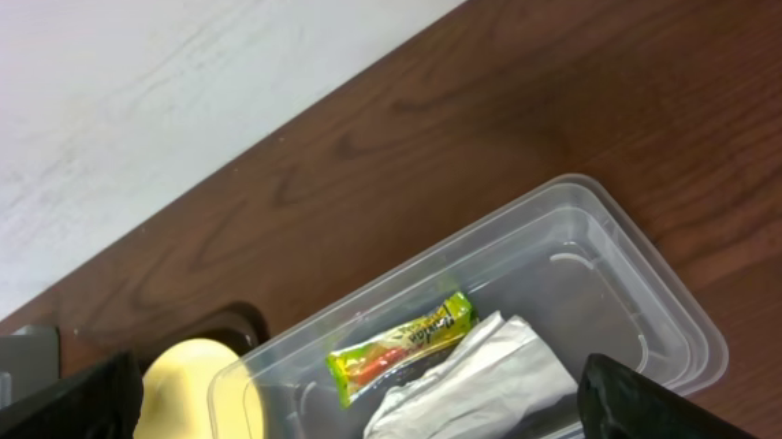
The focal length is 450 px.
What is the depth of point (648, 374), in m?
0.30
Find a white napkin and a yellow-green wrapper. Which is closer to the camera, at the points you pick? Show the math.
White napkin: pixel (502, 379), depth ≈ 32.1 cm
Yellow-green wrapper: pixel (368, 360), depth ≈ 36.2 cm
Depths: 32.1 < 36.2
Closer: white napkin
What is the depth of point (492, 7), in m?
0.45
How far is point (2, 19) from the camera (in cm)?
34.9
